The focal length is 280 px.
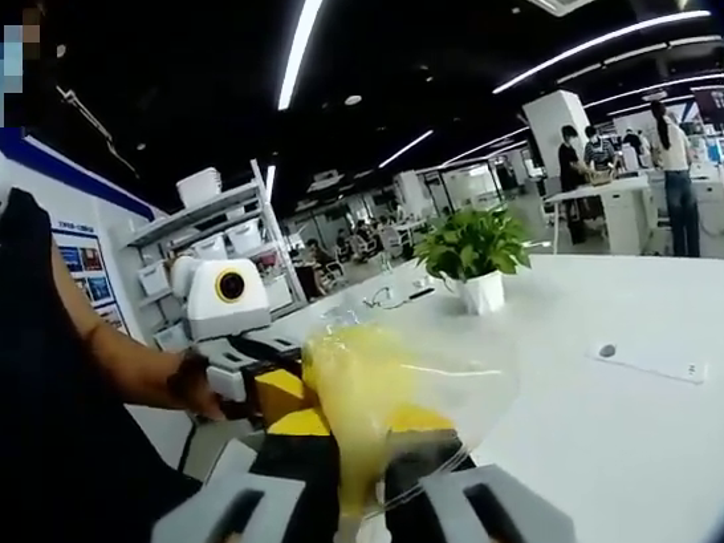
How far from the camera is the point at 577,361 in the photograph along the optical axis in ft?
1.397

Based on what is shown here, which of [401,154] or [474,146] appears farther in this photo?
[401,154]

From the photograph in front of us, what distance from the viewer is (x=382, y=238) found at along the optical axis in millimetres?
5711

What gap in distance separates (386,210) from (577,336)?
5405 mm

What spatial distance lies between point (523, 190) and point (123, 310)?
6.414 meters

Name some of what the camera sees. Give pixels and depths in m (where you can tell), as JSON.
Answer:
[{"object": "clear plastic bag", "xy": [448, 367]}, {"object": "potted plant", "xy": [474, 255], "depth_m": 0.714}]

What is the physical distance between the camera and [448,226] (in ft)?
2.580

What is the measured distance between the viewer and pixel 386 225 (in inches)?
225.27

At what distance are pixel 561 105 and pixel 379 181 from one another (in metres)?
4.012

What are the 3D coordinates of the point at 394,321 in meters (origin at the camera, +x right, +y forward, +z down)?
(0.121, 1.027, 0.188)

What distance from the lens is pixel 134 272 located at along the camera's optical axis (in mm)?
2020

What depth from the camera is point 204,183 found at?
2.186 metres

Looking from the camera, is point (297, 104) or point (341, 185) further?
point (341, 185)

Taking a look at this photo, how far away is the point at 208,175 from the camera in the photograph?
7.214 ft

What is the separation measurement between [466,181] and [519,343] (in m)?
5.222

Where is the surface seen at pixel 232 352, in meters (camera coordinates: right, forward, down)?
(-0.091, 0.176, 0.056)

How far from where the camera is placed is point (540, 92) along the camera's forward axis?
351.6 centimetres
